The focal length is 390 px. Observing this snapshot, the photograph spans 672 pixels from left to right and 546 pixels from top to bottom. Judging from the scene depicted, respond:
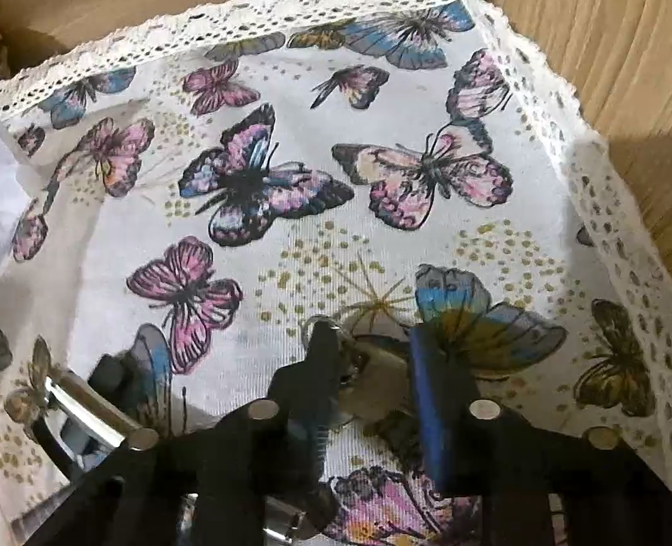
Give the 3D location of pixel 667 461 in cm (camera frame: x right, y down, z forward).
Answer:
(10.1, 6.3, 7.9)

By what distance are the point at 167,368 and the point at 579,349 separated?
0.146m

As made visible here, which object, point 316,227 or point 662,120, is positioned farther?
point 316,227

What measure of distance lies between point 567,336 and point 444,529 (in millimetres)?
75

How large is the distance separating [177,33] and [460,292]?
251 mm

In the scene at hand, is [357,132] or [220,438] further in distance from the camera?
[357,132]

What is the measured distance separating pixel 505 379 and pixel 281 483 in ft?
0.266

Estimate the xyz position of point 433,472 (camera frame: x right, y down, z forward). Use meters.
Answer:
(0.018, 0.040, 0.069)

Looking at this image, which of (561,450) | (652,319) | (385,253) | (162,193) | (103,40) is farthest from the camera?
(103,40)

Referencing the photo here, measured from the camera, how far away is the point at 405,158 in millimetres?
164

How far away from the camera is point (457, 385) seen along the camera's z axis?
0.087m

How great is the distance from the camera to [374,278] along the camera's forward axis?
141mm

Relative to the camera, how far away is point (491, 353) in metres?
0.122

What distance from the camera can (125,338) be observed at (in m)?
0.141

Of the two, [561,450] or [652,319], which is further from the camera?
[652,319]

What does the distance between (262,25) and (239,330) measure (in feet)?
0.668

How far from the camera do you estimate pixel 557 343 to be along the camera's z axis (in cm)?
11.6

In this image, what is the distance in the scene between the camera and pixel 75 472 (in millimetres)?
116

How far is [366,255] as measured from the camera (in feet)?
0.477

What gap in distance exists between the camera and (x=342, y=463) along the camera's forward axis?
0.365 feet

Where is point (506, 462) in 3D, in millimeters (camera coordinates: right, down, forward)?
(31, 36, 62)

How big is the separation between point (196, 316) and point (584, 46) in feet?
0.590

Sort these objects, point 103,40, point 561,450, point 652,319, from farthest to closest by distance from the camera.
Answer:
point 103,40 → point 652,319 → point 561,450
